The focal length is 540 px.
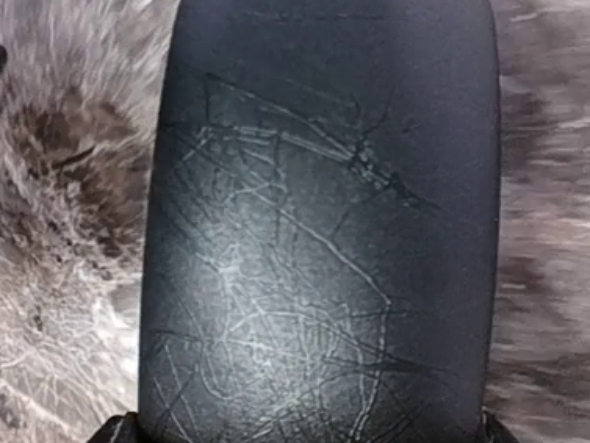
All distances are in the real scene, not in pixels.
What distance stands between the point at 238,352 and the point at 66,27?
13.3 cm

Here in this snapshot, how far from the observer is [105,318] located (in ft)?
0.498

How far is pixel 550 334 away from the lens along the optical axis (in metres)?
0.129

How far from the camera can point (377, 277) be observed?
81mm

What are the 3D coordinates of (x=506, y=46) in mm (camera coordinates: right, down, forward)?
(58, -47, 134)

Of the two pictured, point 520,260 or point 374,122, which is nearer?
point 374,122

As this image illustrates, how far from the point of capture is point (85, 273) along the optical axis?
0.504 ft

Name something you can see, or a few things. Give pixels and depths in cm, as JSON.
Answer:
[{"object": "black case", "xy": [321, 219], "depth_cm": 8.3}]

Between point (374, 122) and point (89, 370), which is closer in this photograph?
point (374, 122)

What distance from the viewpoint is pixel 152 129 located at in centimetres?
15.2

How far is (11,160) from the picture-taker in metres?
0.161

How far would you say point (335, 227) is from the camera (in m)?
0.082

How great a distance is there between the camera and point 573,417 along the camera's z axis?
0.126m

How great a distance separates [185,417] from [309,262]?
0.033 m

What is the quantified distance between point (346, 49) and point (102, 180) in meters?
0.097

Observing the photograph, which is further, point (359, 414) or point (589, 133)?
point (589, 133)

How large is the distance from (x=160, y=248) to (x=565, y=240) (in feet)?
0.334

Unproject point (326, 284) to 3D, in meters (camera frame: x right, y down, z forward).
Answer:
(0.005, 0.010, 0.082)
